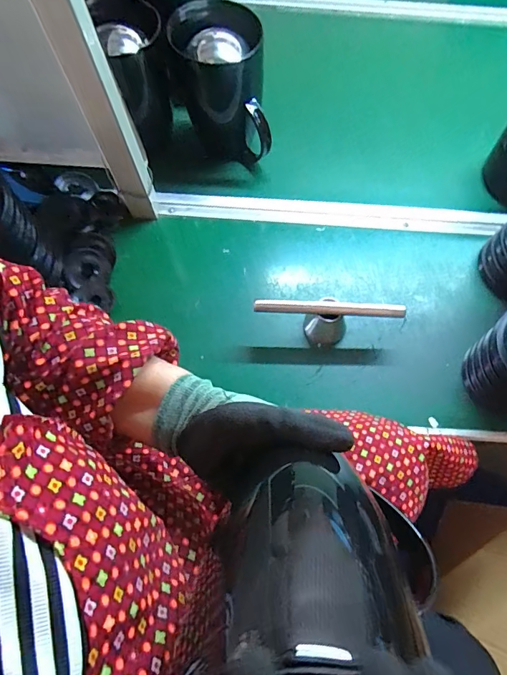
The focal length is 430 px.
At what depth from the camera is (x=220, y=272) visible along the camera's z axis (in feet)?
2.215

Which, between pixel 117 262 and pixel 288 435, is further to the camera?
pixel 117 262

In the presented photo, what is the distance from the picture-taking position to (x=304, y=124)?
116.7 cm

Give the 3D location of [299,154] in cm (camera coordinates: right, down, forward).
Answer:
(14.4, -50.6, 122.7)

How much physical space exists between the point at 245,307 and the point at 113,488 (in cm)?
40.0

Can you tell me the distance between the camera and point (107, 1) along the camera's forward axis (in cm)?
64.8

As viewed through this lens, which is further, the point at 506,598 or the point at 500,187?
the point at 500,187

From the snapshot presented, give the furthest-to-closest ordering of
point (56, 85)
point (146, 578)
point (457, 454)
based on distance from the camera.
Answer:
point (56, 85) → point (457, 454) → point (146, 578)

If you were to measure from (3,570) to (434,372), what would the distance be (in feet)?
1.782

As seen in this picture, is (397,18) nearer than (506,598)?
No

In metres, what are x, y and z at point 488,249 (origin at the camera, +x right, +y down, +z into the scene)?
(0.374, -0.134, 0.646)

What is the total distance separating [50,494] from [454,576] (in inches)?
24.90

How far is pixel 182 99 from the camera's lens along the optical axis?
0.722 m

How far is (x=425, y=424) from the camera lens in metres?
0.562

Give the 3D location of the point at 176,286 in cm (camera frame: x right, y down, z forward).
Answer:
(-11.0, -7.3, 67.1)

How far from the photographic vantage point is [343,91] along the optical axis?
108.2 centimetres

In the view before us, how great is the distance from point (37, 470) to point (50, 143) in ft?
1.856

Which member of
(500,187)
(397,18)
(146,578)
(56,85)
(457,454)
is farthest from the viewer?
(397,18)

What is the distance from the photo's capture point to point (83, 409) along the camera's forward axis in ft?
1.145

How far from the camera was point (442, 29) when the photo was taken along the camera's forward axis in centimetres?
93.6

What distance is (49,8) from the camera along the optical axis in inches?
18.76

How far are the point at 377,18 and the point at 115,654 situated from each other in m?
1.171

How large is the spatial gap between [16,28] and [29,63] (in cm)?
4.3
